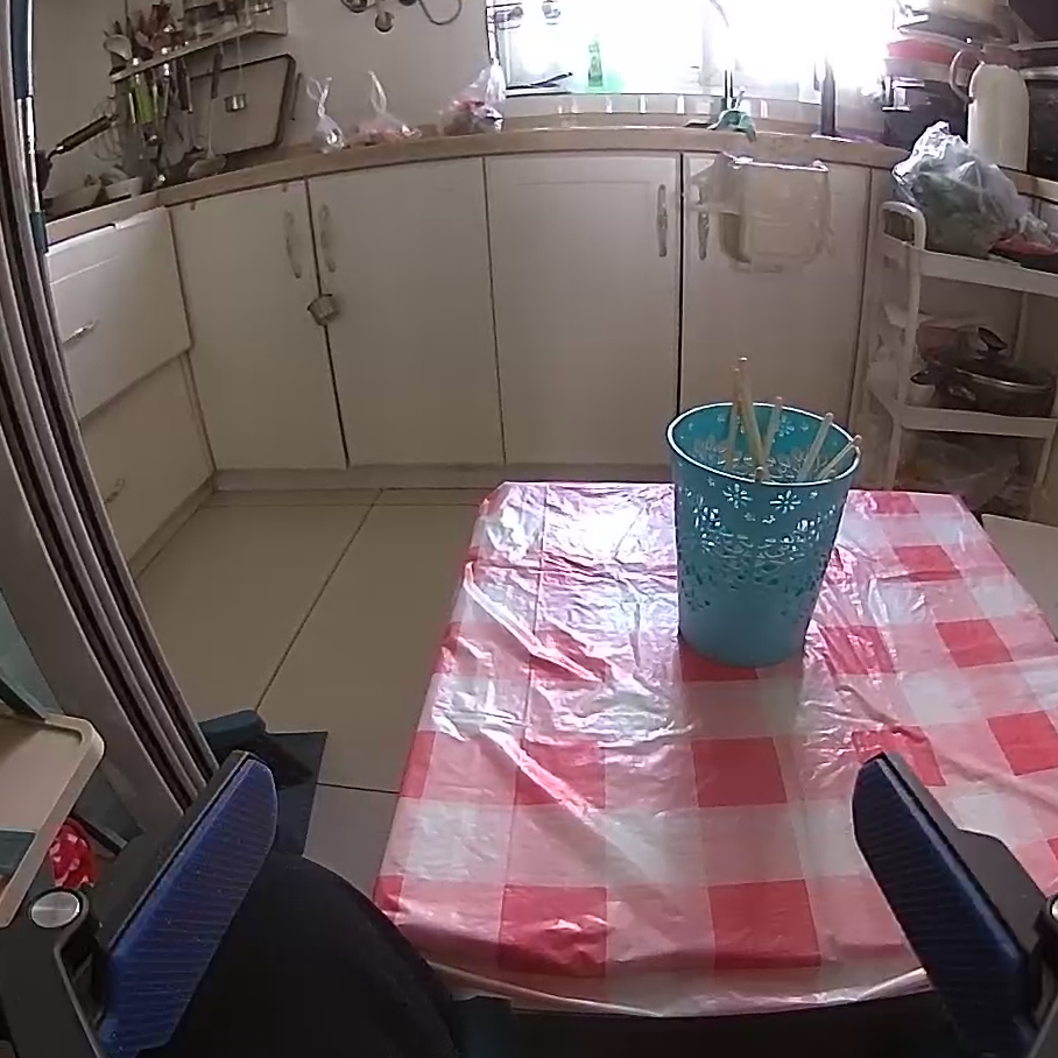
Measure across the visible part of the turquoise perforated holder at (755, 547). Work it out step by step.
True span ≈ 11.2 cm
Edge pixels: (677, 539), (838, 528)
Span in pixels = √((838 − 677)² + (539 − 528)²) = 161 px
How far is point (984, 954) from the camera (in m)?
0.07
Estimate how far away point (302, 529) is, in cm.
153.9
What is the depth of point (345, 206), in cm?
127.9
